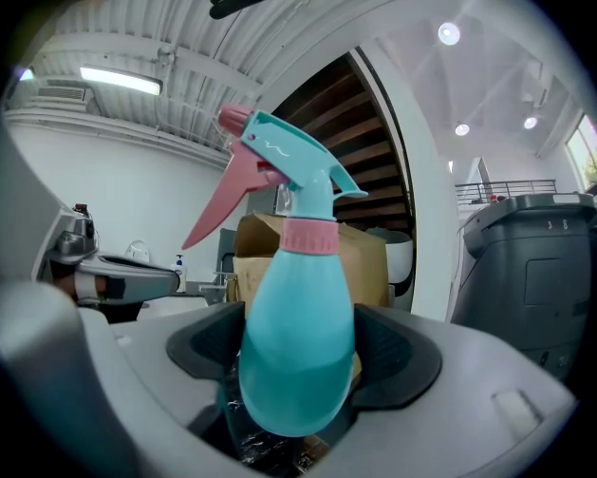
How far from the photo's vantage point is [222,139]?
193.9cm

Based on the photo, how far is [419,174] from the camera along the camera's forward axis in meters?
0.33

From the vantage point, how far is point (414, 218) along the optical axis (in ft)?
5.27

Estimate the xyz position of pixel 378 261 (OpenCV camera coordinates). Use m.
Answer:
(0.298, 0.086, 0.495)

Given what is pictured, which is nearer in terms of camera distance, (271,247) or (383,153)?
(271,247)

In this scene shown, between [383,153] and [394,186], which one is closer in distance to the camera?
[383,153]

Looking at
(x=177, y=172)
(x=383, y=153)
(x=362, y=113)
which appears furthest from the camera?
(x=177, y=172)

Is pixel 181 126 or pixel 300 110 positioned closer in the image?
pixel 300 110

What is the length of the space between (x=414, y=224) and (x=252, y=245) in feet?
6.72

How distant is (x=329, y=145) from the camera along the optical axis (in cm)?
148.3

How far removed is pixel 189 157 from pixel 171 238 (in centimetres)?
137.0

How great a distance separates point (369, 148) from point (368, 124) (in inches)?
10.47

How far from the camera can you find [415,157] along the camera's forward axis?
334 millimetres

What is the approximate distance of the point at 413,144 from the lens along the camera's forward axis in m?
0.34

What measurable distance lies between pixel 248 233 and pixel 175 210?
222.0 centimetres

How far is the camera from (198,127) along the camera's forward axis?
1.66m

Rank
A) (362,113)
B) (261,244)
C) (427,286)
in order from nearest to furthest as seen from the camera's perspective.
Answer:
1. (427,286)
2. (261,244)
3. (362,113)

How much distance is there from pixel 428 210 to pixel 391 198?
5.079 ft

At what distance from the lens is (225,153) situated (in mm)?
2071

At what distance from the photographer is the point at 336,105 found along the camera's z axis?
115.7 cm

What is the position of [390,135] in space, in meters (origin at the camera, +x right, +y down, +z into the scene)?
(0.916, -1.023, 1.087)

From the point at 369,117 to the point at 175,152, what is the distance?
2795mm

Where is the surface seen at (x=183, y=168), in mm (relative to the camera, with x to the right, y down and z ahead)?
(-1996, -1211, 1940)
